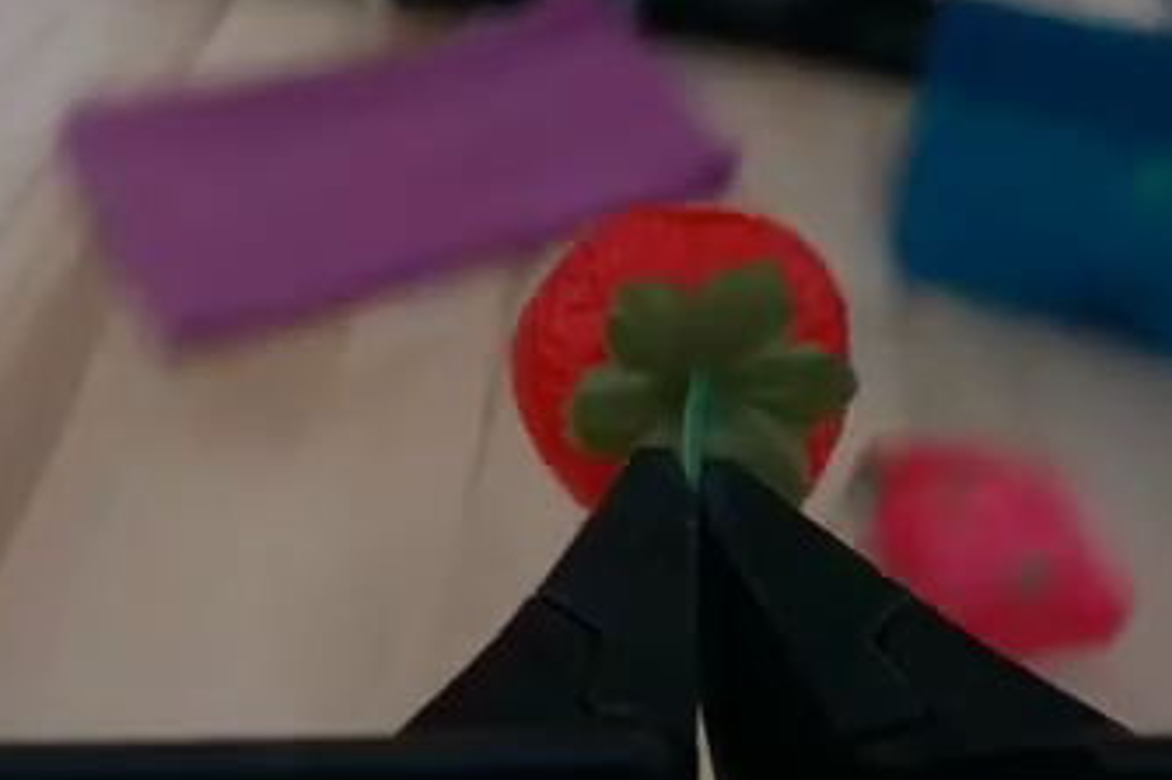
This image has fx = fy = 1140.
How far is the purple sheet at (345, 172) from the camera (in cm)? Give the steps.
Physical size ~ 23.3 cm
Opposite edges: (99, 236), (682, 86)
Apparent size = sqrt((682 - 99)**2 + (236 - 86)**2) = 602 px
Distance = focal length * physical size / apparent size = 1140 * 23.3 / 602 = 44.1 cm
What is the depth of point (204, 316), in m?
0.345
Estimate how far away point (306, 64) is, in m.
0.443
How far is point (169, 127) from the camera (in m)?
0.402
